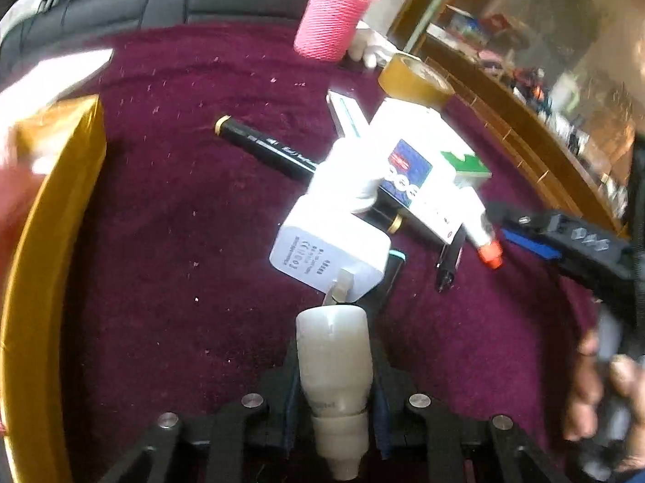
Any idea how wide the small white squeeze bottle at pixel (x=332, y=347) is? roughly 0.9 in
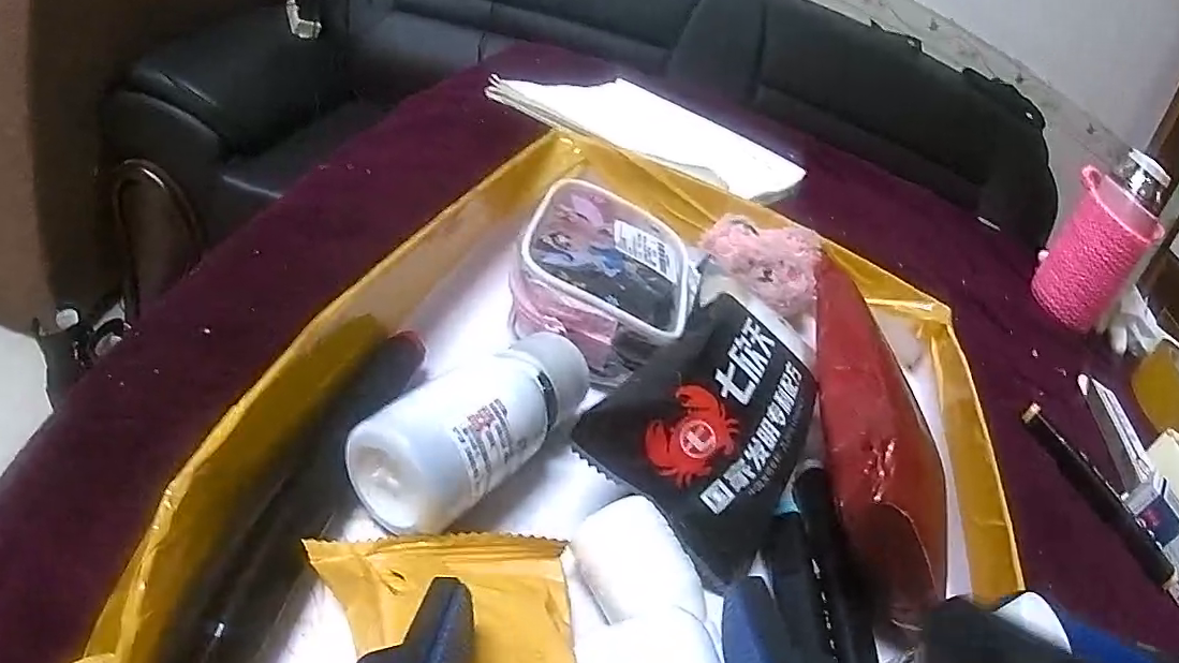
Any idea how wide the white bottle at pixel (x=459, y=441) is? roughly 1.3 in
